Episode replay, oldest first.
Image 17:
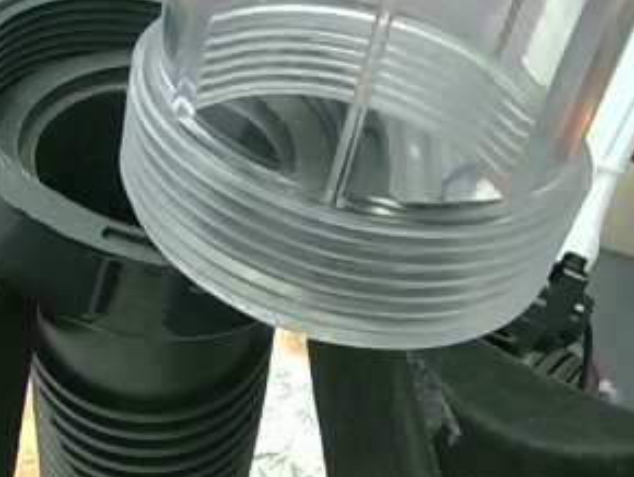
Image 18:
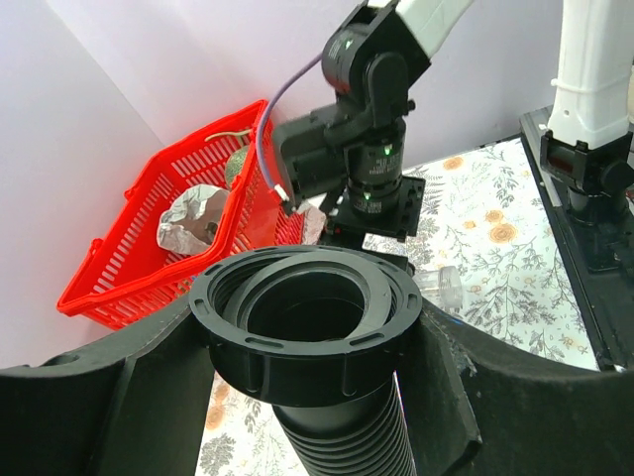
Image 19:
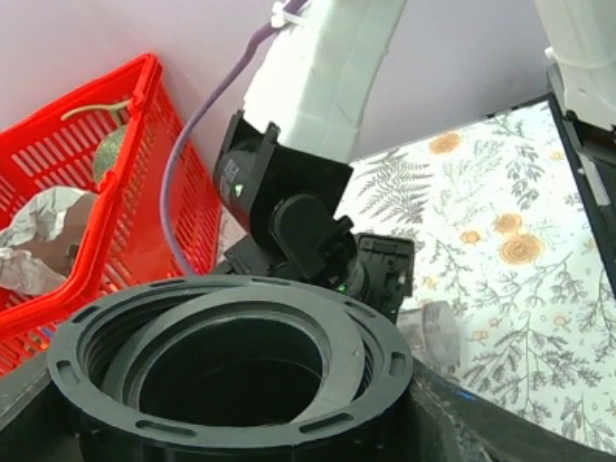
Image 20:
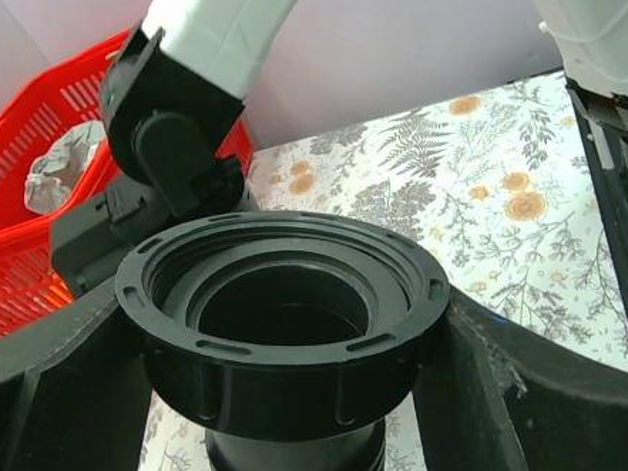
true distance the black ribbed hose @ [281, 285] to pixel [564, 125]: 58.3 cm
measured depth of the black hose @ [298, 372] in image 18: 9.4 cm
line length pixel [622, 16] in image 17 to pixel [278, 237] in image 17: 3.8 cm
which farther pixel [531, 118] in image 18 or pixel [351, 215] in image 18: pixel [531, 118] in image 18
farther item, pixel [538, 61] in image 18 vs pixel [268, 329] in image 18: pixel [538, 61] in image 18
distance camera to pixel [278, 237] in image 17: 9.0 cm
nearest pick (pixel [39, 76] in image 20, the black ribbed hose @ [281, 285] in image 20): the black ribbed hose @ [281, 285] in image 20
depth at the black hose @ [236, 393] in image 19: 14.3 cm
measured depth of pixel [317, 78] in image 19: 34.5 cm
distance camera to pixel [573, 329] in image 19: 53.8 cm
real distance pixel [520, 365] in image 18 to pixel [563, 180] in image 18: 50.6 cm
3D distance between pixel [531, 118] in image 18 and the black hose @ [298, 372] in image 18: 80.8 cm
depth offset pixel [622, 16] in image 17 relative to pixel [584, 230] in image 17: -45.7 cm
